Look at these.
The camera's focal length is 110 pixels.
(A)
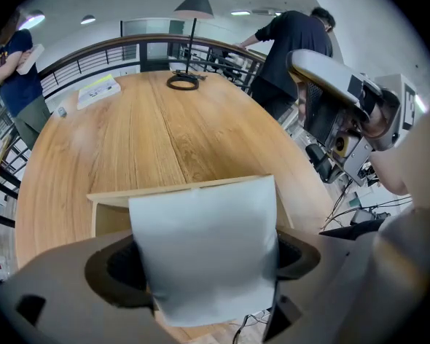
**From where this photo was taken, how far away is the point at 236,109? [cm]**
Around 39.1 centimetres.

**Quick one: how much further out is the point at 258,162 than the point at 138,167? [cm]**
Around 9.3 centimetres.

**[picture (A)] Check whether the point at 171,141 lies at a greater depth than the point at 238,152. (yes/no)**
No.

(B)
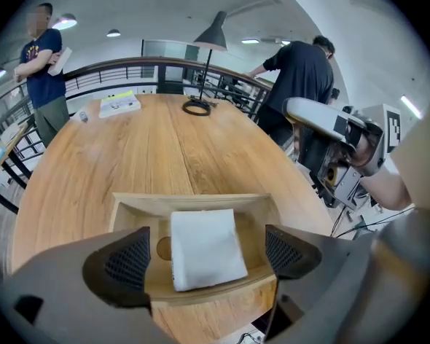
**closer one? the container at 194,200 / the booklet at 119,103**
The container.

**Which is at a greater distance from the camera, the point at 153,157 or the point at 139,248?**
The point at 153,157.

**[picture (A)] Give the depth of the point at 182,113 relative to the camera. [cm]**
Around 29.6 centimetres.

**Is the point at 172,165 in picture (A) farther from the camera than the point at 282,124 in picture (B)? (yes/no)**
No.

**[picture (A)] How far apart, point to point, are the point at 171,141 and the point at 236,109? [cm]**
Around 29.5 centimetres.

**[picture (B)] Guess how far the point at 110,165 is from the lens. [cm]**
Around 20.0 centimetres.

